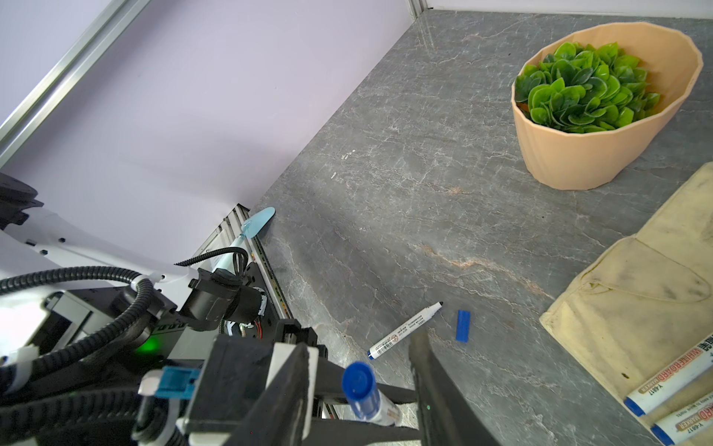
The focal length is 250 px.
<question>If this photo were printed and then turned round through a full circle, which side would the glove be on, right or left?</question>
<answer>Right.</answer>
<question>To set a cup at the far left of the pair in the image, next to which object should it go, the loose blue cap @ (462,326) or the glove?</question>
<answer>The loose blue cap.</answer>
